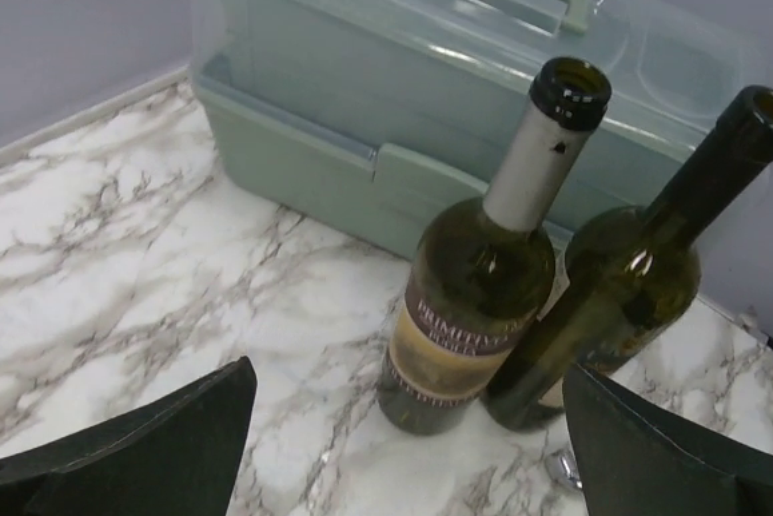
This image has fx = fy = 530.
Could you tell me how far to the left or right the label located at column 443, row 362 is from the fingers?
Right 0.014 m
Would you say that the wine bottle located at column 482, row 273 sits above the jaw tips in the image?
Yes
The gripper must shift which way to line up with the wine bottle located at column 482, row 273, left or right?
Right
